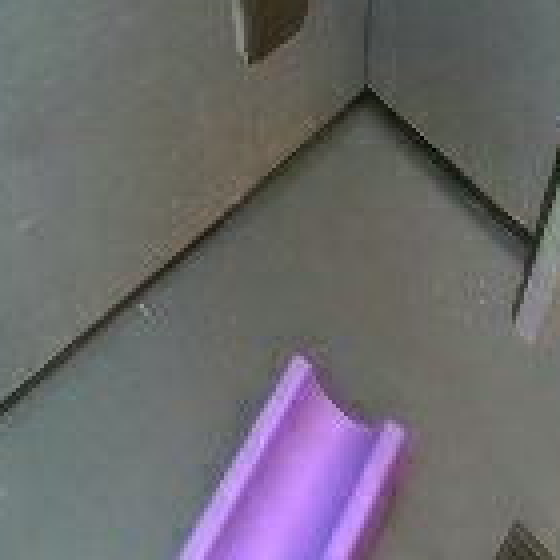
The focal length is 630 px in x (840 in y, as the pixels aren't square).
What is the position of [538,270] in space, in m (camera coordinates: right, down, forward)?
(0.054, -0.002, 0.126)

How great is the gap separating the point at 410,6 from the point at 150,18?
0.520 feet

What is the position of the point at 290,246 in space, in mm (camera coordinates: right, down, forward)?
(7, -15, 362)

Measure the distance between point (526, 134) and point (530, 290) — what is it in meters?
0.236

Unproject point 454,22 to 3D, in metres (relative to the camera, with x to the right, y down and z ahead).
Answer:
(0.105, -0.117, 0.368)

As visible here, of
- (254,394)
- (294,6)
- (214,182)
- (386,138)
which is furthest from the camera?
(386,138)

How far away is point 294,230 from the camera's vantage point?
0.366 metres

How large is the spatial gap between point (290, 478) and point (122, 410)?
0.315 ft

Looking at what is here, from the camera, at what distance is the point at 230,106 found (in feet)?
1.198

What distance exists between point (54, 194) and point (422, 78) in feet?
0.710

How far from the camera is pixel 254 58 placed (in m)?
0.167

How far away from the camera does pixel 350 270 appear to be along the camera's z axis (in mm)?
350

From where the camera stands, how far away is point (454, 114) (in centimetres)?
36.8

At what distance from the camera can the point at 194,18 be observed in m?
0.353

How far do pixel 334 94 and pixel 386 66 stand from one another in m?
0.037

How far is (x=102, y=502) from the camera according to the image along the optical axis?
0.991 feet

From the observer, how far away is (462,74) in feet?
1.197

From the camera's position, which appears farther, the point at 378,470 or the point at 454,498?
the point at 454,498

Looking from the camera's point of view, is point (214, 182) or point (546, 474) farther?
point (214, 182)

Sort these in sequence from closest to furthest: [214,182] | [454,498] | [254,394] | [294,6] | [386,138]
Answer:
[294,6], [454,498], [254,394], [214,182], [386,138]

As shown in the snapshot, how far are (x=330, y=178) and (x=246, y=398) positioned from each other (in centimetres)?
12.1

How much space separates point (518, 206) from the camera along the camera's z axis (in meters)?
0.344

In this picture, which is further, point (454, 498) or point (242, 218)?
point (242, 218)
